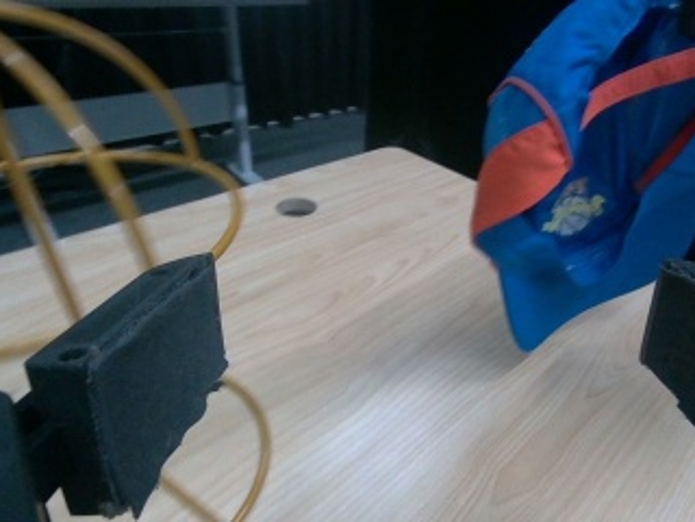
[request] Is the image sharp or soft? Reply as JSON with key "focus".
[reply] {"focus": "soft"}
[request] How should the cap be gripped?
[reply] Gently pinch the fabric or brim.
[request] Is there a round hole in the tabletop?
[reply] Yes, there is a round hole in the tabletop.
[request] Can you tell me whether pixel (489,416) or the cap at (591,172) is closer to the camera? Answer in JSON.
[reply] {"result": "cap at (591,172)"}
